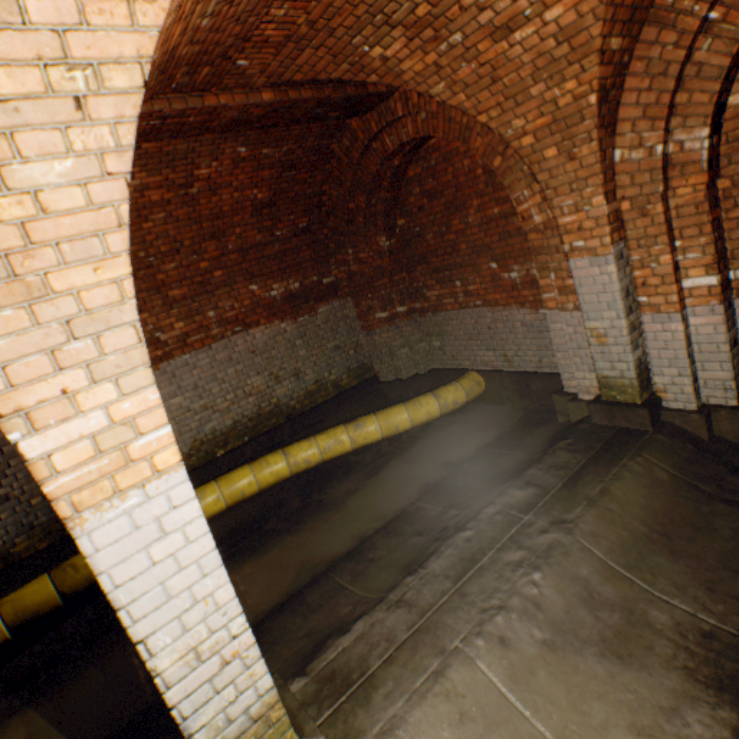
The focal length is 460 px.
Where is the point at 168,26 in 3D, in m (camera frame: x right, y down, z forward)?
(-0.95, -1.63, 2.13)

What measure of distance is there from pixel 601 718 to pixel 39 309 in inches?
135

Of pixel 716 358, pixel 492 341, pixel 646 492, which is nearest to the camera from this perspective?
pixel 646 492

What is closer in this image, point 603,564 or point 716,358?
point 603,564

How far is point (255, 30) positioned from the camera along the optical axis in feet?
11.5

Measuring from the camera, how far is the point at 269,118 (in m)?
5.20

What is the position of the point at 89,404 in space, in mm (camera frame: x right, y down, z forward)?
(-1116, 135, 1887)

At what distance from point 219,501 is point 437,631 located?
384 centimetres

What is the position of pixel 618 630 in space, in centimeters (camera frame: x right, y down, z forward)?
(163, 169, 303)

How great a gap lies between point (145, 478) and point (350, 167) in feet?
20.1

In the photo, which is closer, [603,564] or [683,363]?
[603,564]

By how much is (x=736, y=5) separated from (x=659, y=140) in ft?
3.10

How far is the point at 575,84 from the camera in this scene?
3560 mm

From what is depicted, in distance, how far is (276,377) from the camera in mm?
7729

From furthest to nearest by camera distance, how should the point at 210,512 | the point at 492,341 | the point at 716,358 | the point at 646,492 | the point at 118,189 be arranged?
1. the point at 492,341
2. the point at 210,512
3. the point at 716,358
4. the point at 646,492
5. the point at 118,189

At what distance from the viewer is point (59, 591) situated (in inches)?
204

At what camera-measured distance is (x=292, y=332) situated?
7.84m

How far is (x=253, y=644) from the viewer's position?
7.79ft

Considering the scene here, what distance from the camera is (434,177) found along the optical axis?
6.70 metres

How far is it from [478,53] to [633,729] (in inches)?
188

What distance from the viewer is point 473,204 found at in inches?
250

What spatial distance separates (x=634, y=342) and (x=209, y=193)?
5.54 meters
